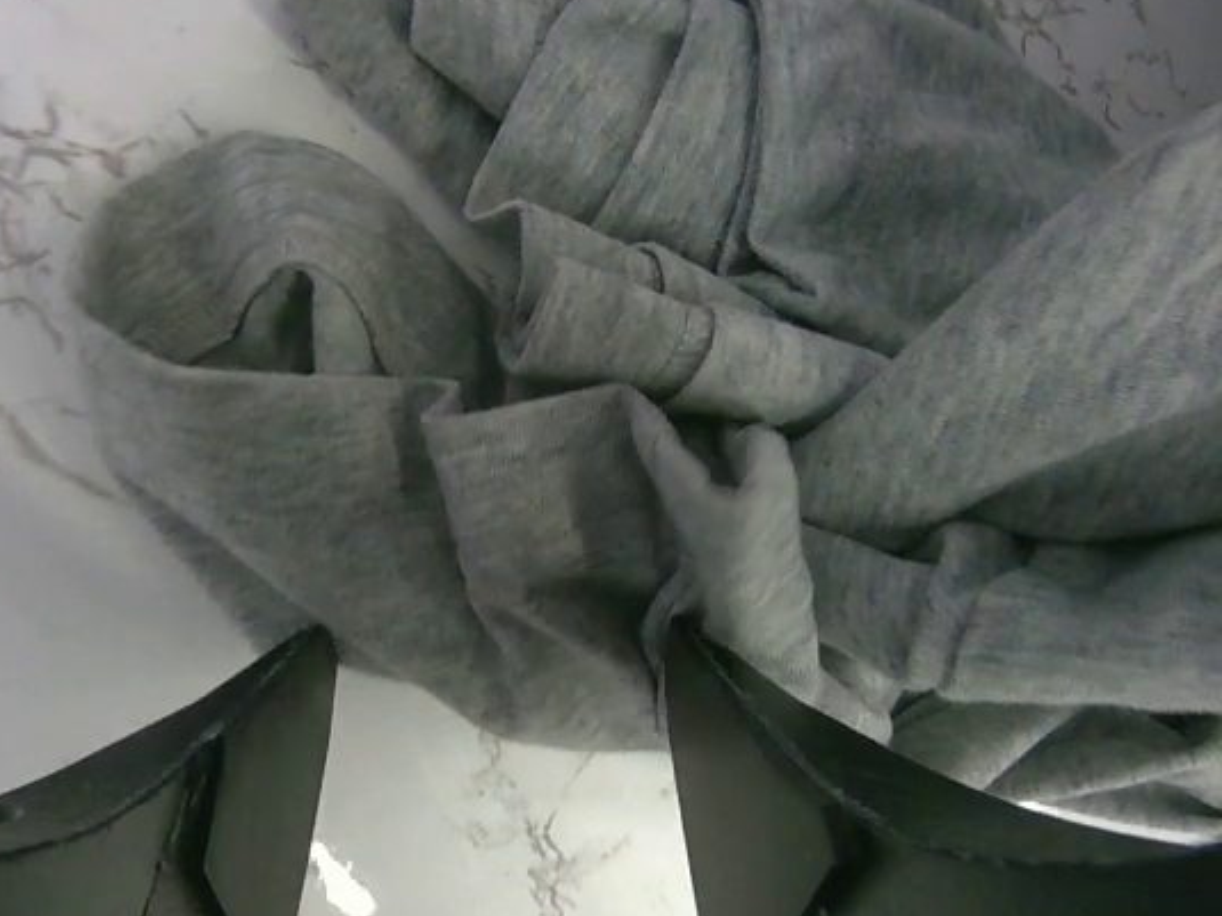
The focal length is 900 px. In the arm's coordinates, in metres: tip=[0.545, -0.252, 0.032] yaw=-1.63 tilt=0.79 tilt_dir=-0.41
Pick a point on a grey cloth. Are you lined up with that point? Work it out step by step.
Grey cloth: pixel (843, 373)
Spot straight below the gripper: (494, 647)
Error right in the picture: about 0.044 m
Error up in the picture: about 0.044 m
Picture right, in the arm's axes = (cos(yaw), sin(yaw)) = (cos(-1.63), sin(-1.63)) = (-0.059, -0.998)
Picture up, in the arm's axes = (-sin(yaw), cos(yaw)) = (0.998, -0.059)
Move = error right * picture right + error up * picture up = 0.044 * (-0.059, -0.998) + 0.044 * (0.998, -0.059) = (0.041, -0.047) m
Goal = tip + move = (0.545, -0.252) + (0.041, -0.047) = (0.586, -0.299) m
Length of the move = sqrt(0.041^2 + (-0.047)^2) = 0.062 m
Lined up (within 0.02 m)? 0.062 >= 0.02, so no
